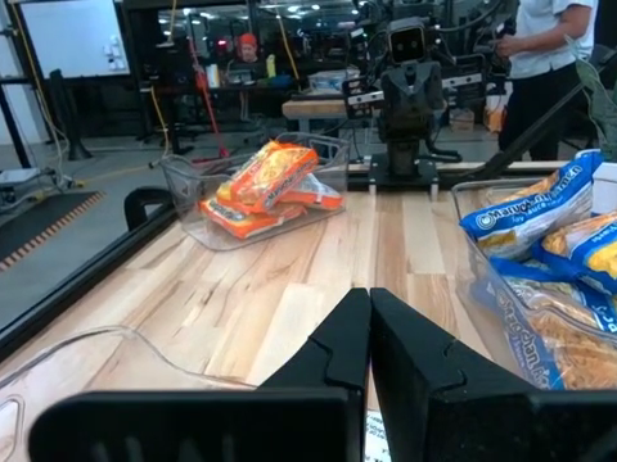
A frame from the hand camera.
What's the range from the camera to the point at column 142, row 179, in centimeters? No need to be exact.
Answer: Maybe 401 cm.
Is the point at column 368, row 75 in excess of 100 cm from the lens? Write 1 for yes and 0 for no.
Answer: 0
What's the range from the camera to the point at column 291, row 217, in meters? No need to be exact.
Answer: Looks like 0.62 m.
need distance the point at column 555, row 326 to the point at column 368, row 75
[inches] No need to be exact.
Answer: It comes to 17 in.
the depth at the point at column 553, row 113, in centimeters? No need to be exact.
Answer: Looks like 64 cm.
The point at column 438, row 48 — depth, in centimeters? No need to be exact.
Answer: Its depth is about 56 cm.
